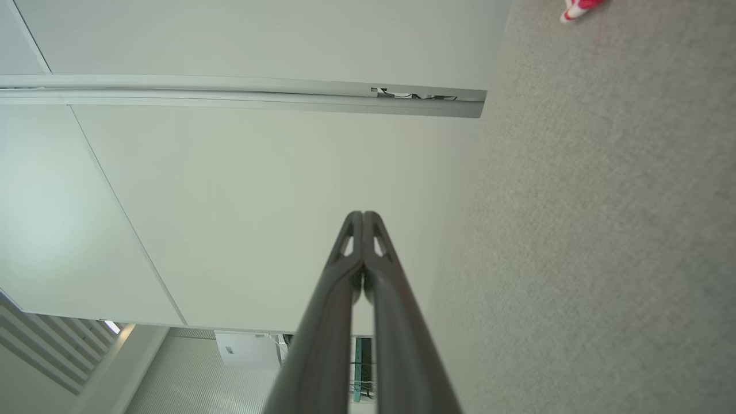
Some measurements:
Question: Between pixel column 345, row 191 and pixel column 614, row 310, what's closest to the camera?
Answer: pixel column 614, row 310

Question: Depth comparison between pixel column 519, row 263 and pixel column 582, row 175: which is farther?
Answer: pixel column 519, row 263

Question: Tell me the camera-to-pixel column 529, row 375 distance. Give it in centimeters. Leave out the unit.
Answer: 21.5

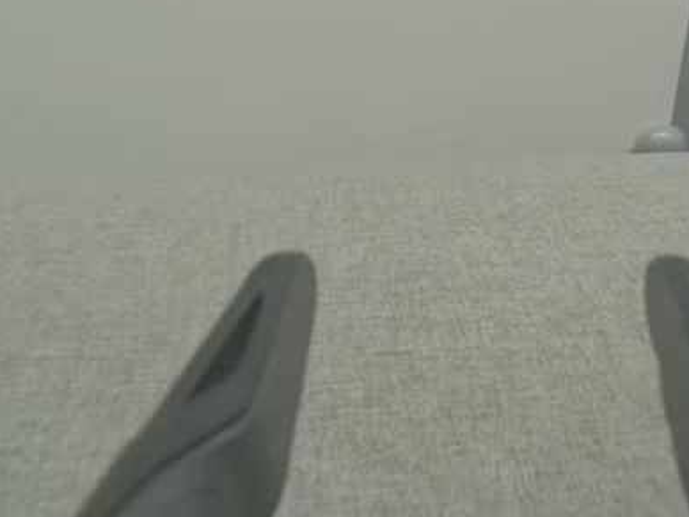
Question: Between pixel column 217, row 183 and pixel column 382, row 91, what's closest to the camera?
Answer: pixel column 217, row 183

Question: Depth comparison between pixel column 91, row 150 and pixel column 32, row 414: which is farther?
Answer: pixel column 91, row 150

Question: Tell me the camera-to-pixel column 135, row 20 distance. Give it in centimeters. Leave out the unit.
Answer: 56.0

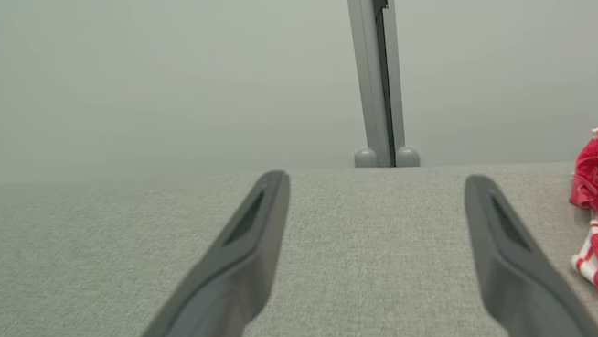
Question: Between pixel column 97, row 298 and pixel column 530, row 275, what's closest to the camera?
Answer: pixel column 530, row 275

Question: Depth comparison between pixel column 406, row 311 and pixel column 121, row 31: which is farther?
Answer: pixel column 121, row 31

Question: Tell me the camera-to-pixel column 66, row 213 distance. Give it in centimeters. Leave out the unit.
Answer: 48.0

